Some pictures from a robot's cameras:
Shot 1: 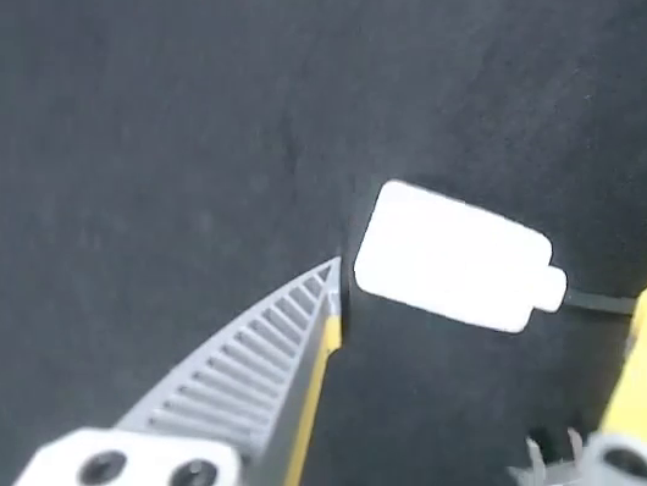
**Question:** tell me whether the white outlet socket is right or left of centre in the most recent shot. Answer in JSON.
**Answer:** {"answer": "right"}

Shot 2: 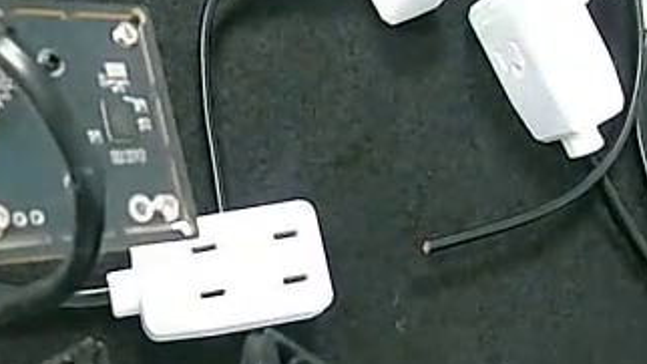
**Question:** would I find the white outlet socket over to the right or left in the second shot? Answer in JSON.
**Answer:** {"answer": "left"}

